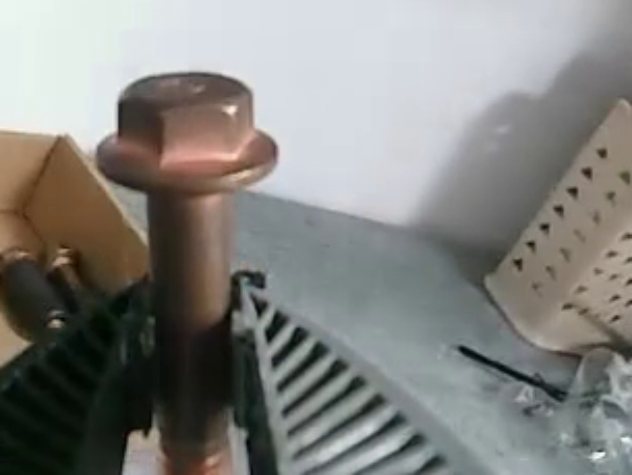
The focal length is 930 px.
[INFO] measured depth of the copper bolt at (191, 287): 0.11 meters
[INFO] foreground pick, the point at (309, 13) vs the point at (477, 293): The point at (309, 13)
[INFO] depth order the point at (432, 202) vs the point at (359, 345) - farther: The point at (432, 202)
